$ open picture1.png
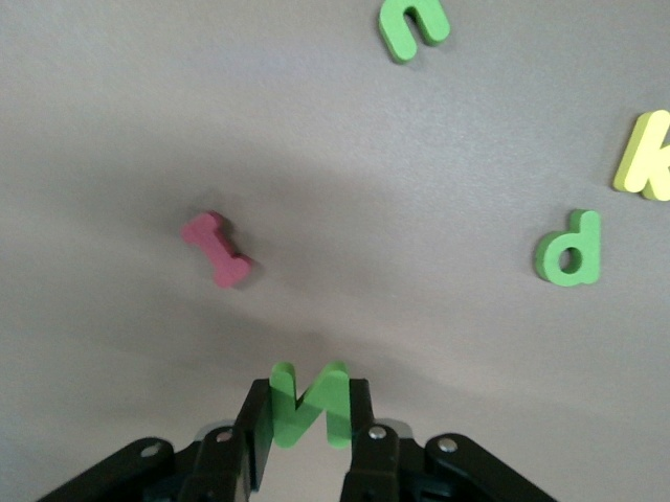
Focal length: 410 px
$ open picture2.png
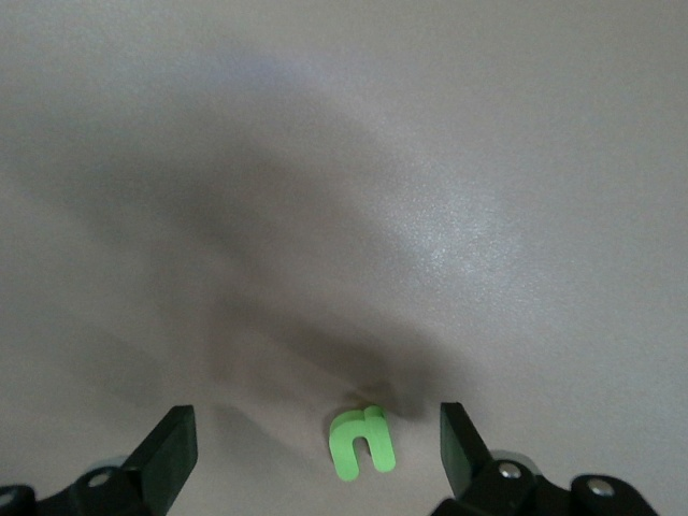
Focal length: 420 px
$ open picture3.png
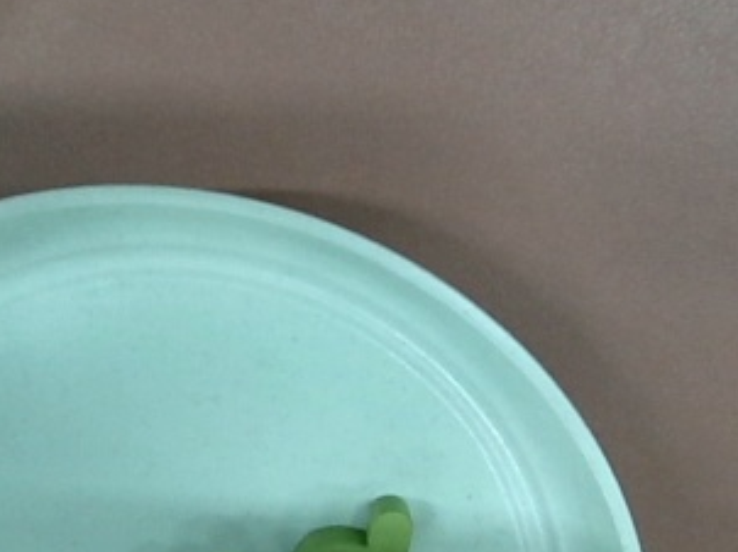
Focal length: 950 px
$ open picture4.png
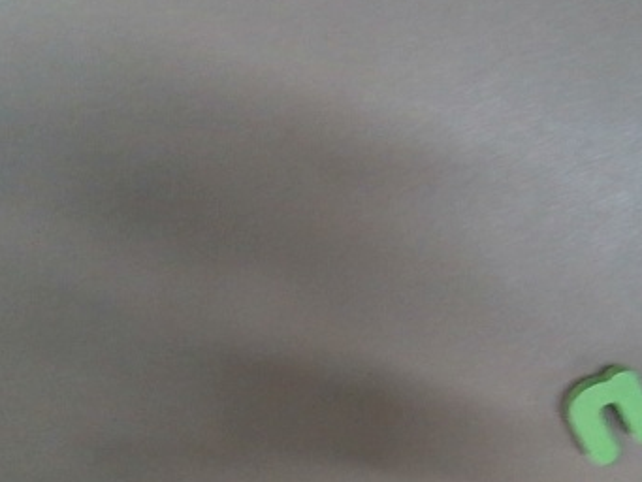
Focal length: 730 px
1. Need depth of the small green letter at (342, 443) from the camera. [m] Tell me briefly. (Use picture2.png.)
0.156 meters, roughly.
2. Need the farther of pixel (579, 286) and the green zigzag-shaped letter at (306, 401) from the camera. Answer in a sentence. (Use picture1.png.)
My answer is pixel (579, 286).
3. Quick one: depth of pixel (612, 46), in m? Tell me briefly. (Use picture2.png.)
Roughly 0.145 meters from the viewpoint.
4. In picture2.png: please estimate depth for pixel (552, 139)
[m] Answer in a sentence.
I'd estimate 0.149 meters.
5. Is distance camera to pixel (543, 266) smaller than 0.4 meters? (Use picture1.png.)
Yes
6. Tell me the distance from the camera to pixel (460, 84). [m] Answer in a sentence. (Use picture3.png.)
It's roughly 0.189 meters from the lens.
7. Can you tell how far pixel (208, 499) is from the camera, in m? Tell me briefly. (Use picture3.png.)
0.203 meters from the camera.
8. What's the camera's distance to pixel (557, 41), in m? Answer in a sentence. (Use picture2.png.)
It's 0.144 meters away.
